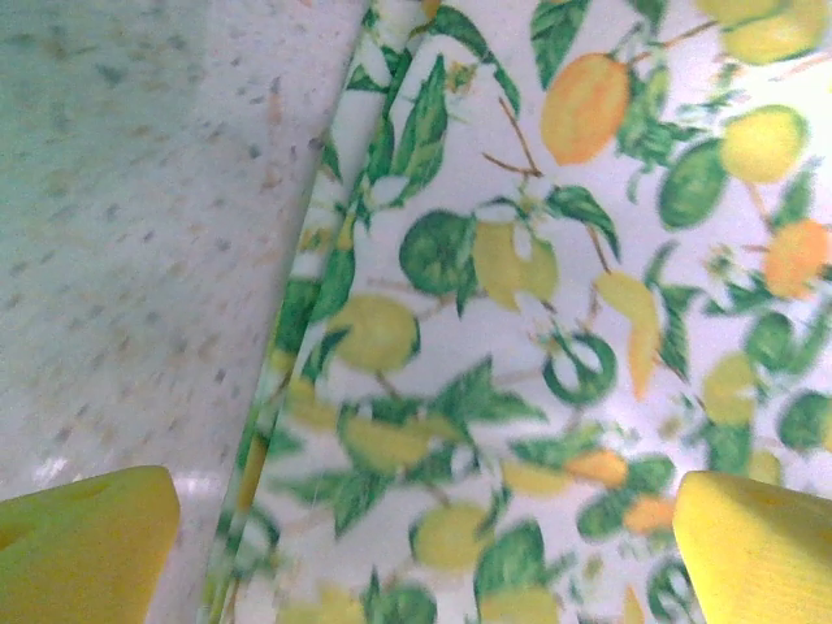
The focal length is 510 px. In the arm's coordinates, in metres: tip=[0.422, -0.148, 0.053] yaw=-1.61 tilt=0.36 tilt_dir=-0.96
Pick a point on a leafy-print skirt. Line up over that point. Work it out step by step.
Leafy-print skirt: pixel (546, 326)
Spot straight below the gripper: (389, 426)
Offset right in the image: about 0.045 m
Offset up in the image: about 0.018 m
Image right, in the arm's axes = (cos(yaw), sin(yaw)) = (cos(-1.61), sin(-1.61)) = (-0.039, -0.999)
Image up, in the arm's axes = (-sin(yaw), cos(yaw)) = (0.999, -0.039)
Move = offset right * image right + offset up * image up = 0.045 * (-0.039, -0.999) + 0.018 * (0.999, -0.039) = (0.016, -0.046) m
Target = tip + move = (0.422, -0.148) + (0.016, -0.046) = (0.438, -0.194) m
Distance to move = sqrt(0.016^2 + (-0.046)^2) = 0.049 m
Lined up to begin with (within 0.02 m)? 0.049 >= 0.02, so no
